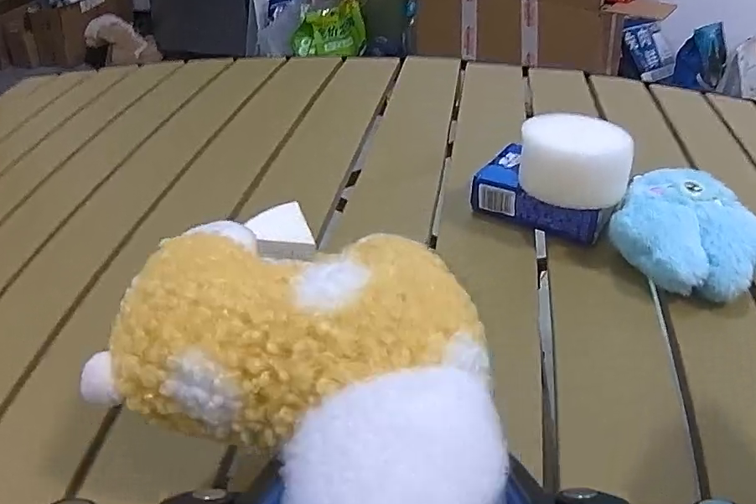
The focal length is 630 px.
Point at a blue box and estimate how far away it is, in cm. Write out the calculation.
Pixel: (495, 190)
Edges: (481, 167), (594, 241)
Apparent size = √((594 − 481)² + (241 − 167)²) = 135 px
Actual size ≈ 7.6 cm
Distance = focal length × actual size ÷ apparent size = 630 × 7.6 ÷ 135 = 35.5 cm
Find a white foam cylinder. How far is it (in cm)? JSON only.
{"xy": [575, 160], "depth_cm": 30.1}
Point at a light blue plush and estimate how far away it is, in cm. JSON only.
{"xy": [682, 228], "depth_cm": 29.1}
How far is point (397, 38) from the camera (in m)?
1.952
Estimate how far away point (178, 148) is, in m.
0.446
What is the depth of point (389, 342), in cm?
13.8
